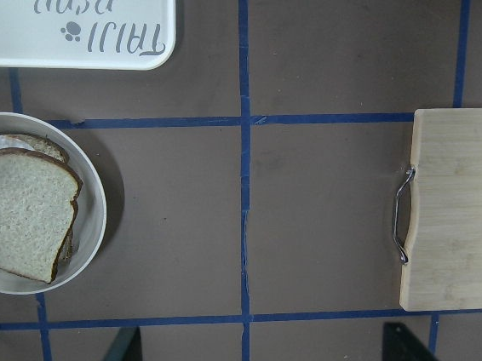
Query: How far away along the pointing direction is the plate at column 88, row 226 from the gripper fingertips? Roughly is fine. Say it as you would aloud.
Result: Twenty-nine centimetres
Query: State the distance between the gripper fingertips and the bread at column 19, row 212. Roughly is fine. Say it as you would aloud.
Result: Thirty-four centimetres
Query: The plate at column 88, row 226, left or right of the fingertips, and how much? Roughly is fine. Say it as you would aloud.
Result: Left by seventeen centimetres
